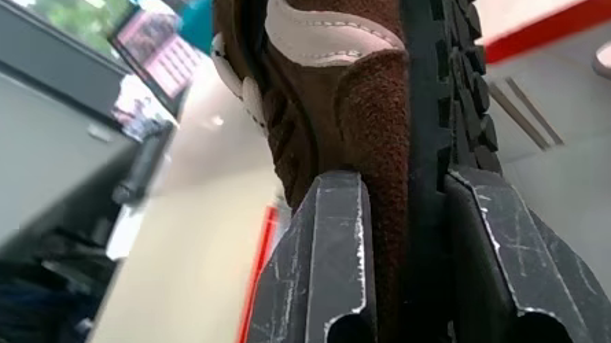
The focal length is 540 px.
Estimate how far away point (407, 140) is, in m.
0.098
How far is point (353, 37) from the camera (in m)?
0.106
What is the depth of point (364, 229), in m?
0.075
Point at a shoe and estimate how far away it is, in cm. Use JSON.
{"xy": [348, 26], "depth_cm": 10.7}
